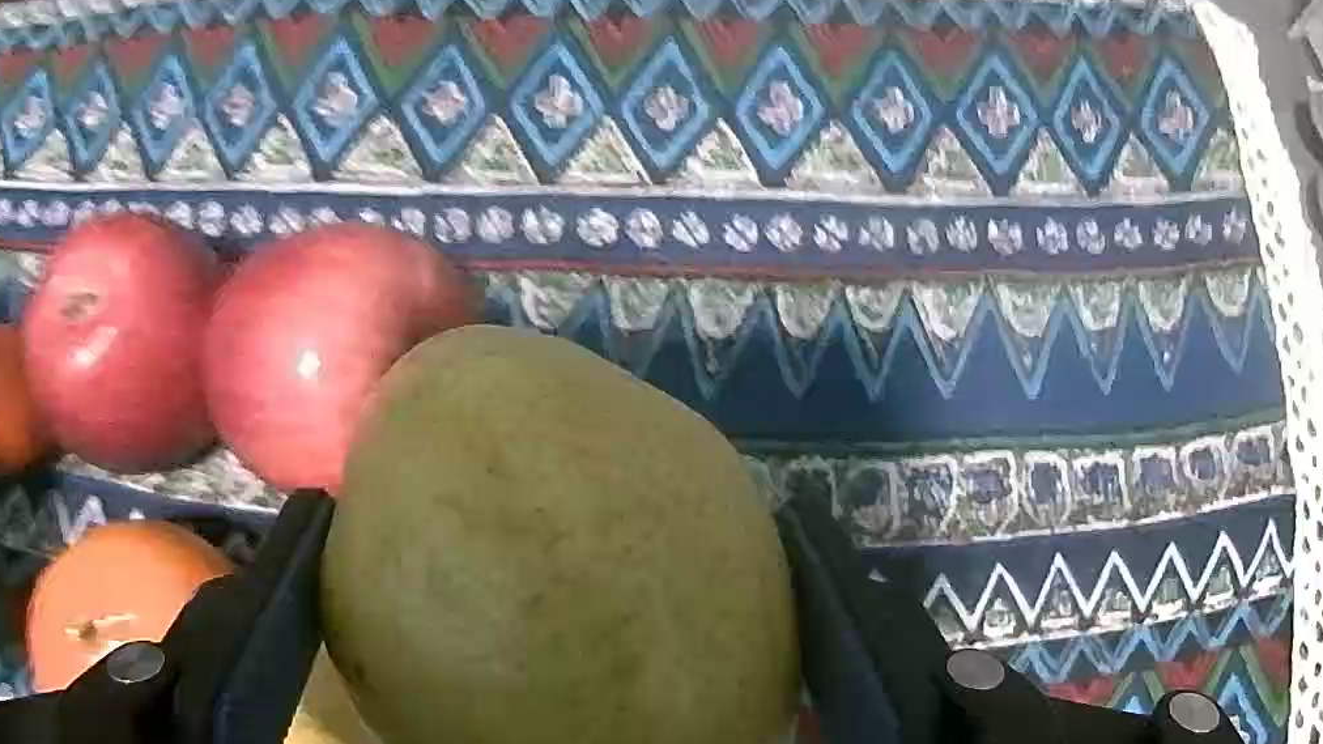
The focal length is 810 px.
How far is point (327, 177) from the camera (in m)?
0.253
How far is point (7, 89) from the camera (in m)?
0.273
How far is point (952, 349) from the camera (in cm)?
21.3
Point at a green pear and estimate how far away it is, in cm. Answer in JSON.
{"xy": [557, 582], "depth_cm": 7.8}
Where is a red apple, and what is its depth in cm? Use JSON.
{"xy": [331, 305], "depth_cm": 16.9}
